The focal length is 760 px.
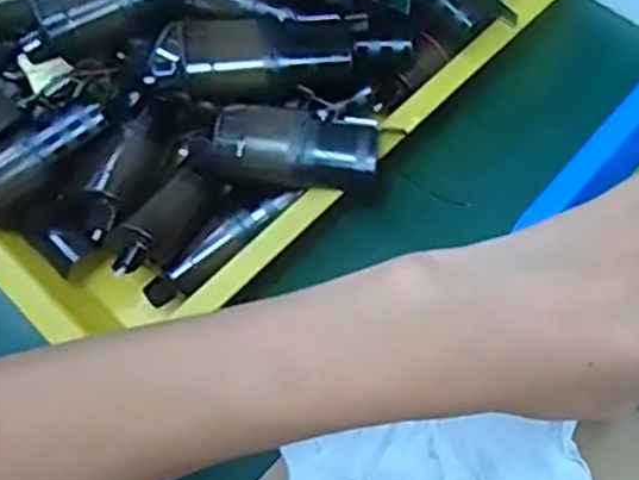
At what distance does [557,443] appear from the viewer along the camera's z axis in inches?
12.16

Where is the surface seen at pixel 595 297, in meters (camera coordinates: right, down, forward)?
(0.087, 0.018, 0.226)

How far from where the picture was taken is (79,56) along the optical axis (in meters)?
0.42

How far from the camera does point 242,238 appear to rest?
0.39m

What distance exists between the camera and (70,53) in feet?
1.36

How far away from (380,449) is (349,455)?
0.57 inches

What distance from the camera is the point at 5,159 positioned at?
421mm

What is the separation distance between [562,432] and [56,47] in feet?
0.98

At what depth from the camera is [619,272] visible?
228mm

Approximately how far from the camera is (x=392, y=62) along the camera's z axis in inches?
15.88

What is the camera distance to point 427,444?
1.074ft

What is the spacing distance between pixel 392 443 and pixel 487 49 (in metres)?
0.20

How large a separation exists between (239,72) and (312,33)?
40 millimetres

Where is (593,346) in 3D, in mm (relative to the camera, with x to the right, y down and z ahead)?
(85, 33, 224)

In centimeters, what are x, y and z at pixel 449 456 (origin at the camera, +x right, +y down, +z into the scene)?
(5.6, 9.4, 32.0)

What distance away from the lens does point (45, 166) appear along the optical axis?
41.9cm
